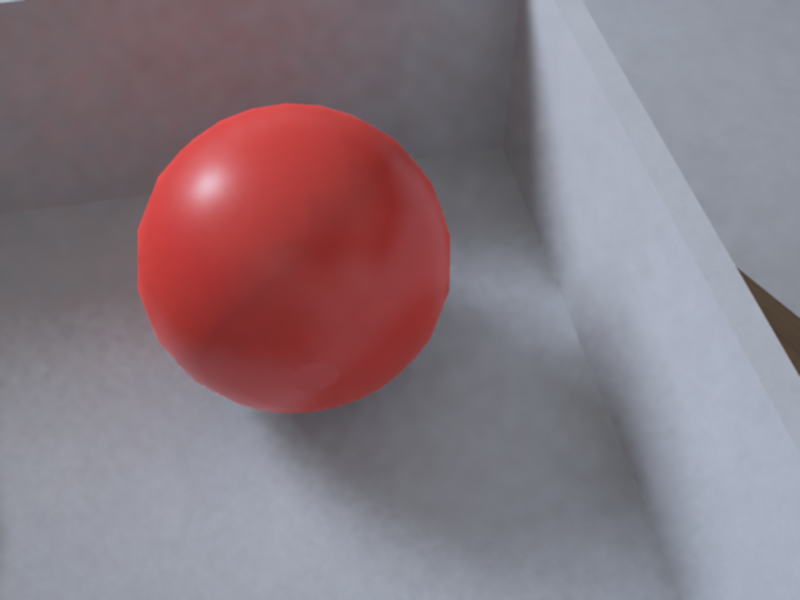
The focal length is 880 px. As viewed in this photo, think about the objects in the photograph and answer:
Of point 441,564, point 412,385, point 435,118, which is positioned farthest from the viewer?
point 435,118

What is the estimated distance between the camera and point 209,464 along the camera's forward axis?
221 millimetres

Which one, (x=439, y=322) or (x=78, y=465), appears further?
(x=439, y=322)

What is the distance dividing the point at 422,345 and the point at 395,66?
9.8 cm

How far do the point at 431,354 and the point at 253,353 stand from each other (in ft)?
0.229

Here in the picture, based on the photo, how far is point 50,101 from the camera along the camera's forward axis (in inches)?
9.84

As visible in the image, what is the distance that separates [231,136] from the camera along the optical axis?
190 mm

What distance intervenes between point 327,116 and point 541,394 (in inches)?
3.69

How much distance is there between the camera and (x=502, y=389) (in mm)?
235

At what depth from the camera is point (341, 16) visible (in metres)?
0.247

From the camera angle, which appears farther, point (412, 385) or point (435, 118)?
point (435, 118)

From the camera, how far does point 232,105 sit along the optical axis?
0.263 m

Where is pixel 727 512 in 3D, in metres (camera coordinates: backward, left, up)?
(-0.170, -0.064, -0.041)

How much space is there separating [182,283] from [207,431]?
0.190ft

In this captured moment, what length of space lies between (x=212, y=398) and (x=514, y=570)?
90 millimetres

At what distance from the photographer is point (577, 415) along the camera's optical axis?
23.0 cm

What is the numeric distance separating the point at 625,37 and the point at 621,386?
1592 millimetres

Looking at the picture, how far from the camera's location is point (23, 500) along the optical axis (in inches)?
8.47

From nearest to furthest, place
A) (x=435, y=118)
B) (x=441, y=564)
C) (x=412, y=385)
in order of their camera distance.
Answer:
(x=441, y=564), (x=412, y=385), (x=435, y=118)

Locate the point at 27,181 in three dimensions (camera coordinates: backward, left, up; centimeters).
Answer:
(-27.0, 11.5, 3.7)

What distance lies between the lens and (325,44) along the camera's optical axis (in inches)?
9.94

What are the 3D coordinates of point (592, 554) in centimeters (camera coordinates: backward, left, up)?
(-20.6, -4.5, -6.0)
